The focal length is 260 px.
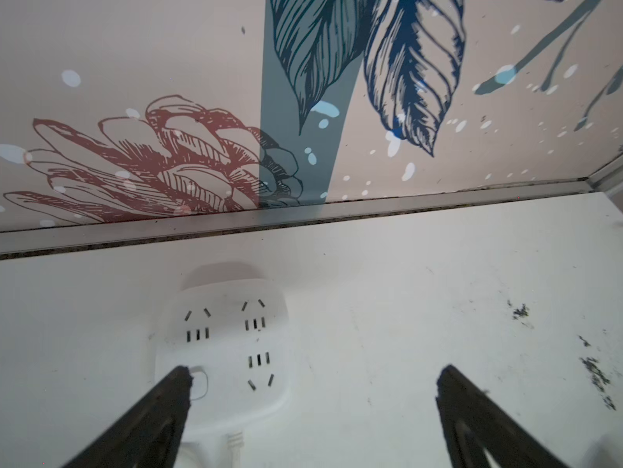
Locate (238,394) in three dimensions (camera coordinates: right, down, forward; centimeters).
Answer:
(-5.1, 10.4, 18.6)

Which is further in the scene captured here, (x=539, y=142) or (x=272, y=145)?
(x=539, y=142)

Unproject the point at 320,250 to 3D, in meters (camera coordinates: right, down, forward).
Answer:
(0.010, 0.017, 0.290)

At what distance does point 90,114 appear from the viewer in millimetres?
195

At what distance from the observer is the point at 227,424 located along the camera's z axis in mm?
180

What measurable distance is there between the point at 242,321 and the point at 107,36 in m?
0.20

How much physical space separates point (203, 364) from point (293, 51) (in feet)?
0.74

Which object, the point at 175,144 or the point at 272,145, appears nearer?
the point at 175,144

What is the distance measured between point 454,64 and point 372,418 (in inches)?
12.00

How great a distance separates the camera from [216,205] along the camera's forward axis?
0.30 m

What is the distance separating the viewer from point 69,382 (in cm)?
19.3

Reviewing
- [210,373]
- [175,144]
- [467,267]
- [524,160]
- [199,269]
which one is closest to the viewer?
[210,373]

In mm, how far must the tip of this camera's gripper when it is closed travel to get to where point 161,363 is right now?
143

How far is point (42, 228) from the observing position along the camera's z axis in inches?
10.33

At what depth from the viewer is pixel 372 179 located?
0.34 m

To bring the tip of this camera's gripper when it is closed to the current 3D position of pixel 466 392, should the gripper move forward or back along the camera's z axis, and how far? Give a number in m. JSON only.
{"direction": "back", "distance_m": 0.017}

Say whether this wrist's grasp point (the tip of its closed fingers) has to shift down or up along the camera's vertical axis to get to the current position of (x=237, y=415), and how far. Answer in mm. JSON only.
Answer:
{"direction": "down", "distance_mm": 67}

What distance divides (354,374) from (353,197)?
0.21 m

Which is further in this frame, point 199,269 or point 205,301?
point 199,269

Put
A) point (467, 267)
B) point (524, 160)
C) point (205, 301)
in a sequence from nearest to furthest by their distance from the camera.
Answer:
point (205, 301) < point (467, 267) < point (524, 160)

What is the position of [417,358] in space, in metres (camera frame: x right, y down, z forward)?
(0.103, 0.112, 0.255)

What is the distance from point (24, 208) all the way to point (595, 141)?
74.4cm

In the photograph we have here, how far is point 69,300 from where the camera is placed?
8.57 inches

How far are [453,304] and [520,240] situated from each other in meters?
0.17

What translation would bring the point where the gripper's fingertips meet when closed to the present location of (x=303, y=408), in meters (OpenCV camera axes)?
(-0.006, 0.083, 0.121)

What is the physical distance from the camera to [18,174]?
0.21 m

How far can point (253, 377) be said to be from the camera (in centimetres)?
19.3
